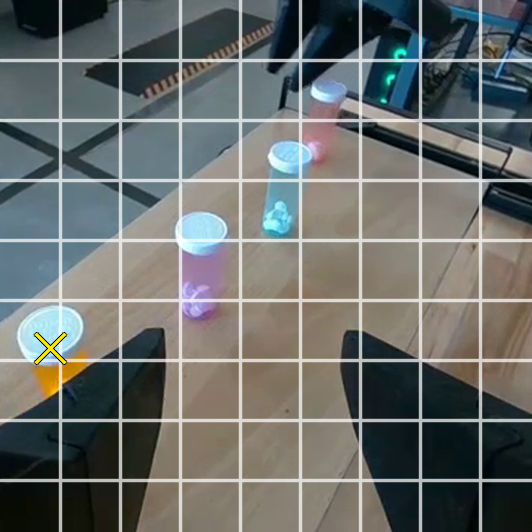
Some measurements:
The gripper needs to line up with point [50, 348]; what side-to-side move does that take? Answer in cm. left 7.7 centimetres
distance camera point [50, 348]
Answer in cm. roughly 18.9 centimetres
